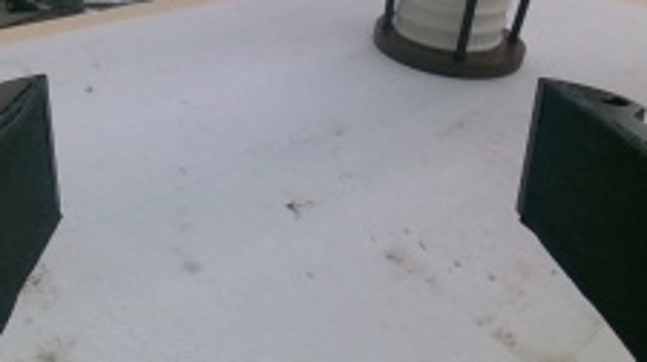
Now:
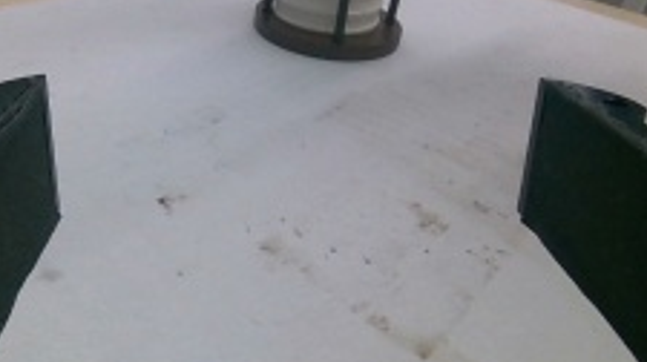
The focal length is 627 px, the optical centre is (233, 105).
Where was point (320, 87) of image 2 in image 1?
[441, 104]
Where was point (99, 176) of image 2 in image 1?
[231, 179]
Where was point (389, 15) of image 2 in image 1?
[513, 34]
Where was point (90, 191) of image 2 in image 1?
[224, 192]
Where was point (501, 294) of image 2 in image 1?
hidden
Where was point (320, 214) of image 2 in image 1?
[444, 228]
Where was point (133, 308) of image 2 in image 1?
[268, 303]
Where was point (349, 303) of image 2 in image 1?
[474, 315]
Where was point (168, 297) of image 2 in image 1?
[299, 295]
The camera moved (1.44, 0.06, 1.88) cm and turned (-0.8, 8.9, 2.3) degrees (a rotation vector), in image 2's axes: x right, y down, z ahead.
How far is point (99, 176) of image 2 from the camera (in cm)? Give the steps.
Same point in image 1: (231, 179)
Lens distortion: small
With the camera's turn undone = (231, 179) rotated by (0.8, -8.9, -2.3) degrees = (136, 173)
Shift in x = 136 - 99 = 37 px
Pixels from centre = 136 - 233 = -97 px
Depth = (focal length × move right - pixels from centre × move ahead) / shift = (627 × 1.44 - (-97) × 1.88) / 37 = (902.88 - (-182.36)) / 37 = 1085.24 / 37 = 29.3 cm
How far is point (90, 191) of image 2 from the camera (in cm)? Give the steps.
Same point in image 1: (224, 192)
Lens distortion: small
With the camera's turn undone = (224, 192) rotated by (0.8, -8.9, -2.3) degrees = (129, 187)
Shift in x = 129 - 90 = 39 px
Pixels from centre = 129 - 233 = -104 px
Depth = (focal length × move right - pixels from centre × move ahead) / shift = (627 × 1.44 - (-104) × 1.88) / 39 = (902.88 - (-195.52)) / 39 = 1098.4 / 39 = 28.2 cm
